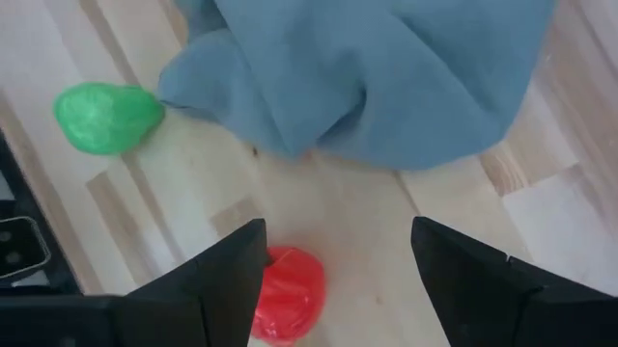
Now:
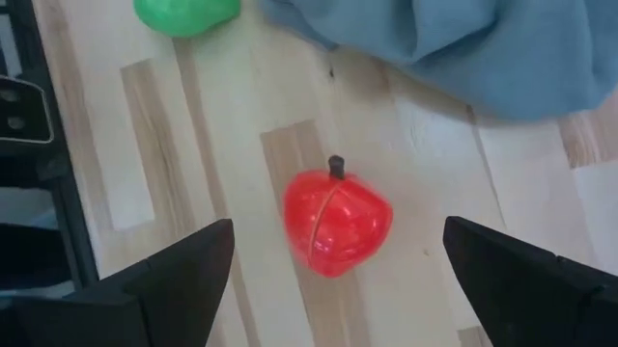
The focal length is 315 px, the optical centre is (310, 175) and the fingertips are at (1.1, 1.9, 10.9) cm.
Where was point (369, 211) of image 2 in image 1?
[299, 291]
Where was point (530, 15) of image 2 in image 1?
[391, 89]
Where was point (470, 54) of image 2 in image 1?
[355, 128]
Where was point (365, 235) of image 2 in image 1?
[304, 307]
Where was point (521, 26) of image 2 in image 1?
[386, 100]
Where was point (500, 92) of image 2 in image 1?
[397, 153]
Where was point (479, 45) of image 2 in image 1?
[359, 119]
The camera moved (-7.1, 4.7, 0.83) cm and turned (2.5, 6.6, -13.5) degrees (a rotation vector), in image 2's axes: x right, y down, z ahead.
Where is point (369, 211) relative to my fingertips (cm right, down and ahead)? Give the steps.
Match in image 1: (299, 291)
Lens distortion: small
With the camera's turn undone = (299, 291) rotated by (-2.5, -6.6, 13.5) degrees = (233, 298)
Shift in x = 233 − 369 = -136 px
Pixels from centre = 233 − 310 = -77 px
Depth = (focal length × move right − pixels from centre × move ahead) / shift = (315 × (-7.1) − (-77) × 0.83) / (-136) = (-2236.5 − (-63.91)) / (-136) = -2172.59 / (-136) = 16.0 cm
Right of the camera = (x − centre x) × depth / focal length = (369 − 310) × 16.0 / 315 = 3.0 cm
Down from the camera = (y − centre y) × depth / focal length = (211 − 175) × 16.0 / 315 = 1.8 cm
Offset = (right, down, depth) − fingertips = (3.0, 1.8, 16.0) − (1.1, 1.9, 10.9) = (1.9, -0.1, 5.1) cm
Between the fingers? no
